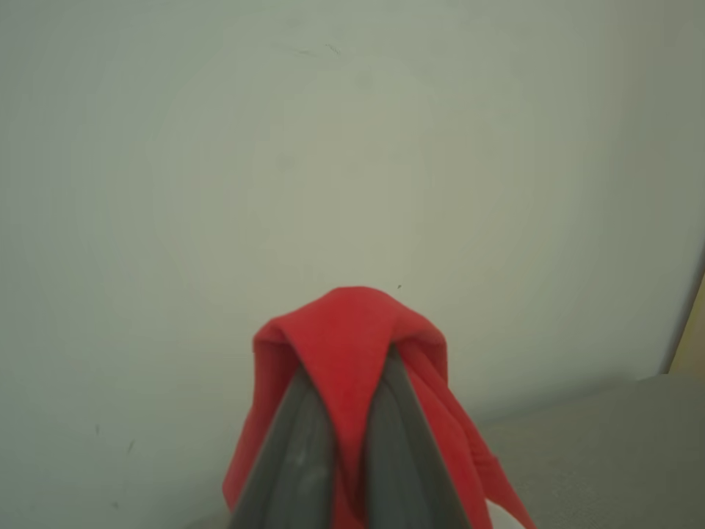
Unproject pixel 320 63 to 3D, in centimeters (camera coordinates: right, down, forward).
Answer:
(-3.3, -21.4, 39.3)

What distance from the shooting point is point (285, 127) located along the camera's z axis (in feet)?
1.318

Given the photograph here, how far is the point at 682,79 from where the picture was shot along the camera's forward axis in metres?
0.526

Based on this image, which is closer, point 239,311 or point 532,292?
point 239,311

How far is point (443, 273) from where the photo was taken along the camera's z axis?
507mm

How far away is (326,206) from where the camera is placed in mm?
437

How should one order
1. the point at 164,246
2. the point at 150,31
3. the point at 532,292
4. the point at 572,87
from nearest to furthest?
the point at 150,31, the point at 164,246, the point at 572,87, the point at 532,292

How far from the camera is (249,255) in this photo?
0.428m

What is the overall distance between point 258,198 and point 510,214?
34.7cm

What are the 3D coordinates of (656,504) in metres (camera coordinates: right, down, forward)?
(0.324, 0.255, 0.332)

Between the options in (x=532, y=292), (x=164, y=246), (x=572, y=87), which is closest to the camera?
(x=164, y=246)

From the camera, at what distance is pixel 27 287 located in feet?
1.232

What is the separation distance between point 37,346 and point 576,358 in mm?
821

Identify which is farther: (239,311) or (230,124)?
(239,311)

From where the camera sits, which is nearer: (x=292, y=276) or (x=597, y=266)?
(x=292, y=276)

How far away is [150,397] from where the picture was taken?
0.443 m

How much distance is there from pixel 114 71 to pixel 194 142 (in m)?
0.091

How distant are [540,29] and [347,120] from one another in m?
0.272

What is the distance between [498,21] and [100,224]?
50.4 centimetres

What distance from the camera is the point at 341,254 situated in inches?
18.06

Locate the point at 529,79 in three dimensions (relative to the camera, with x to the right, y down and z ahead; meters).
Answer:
(0.227, -0.238, 0.460)

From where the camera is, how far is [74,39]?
33.3cm

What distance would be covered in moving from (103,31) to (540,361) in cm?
74.2
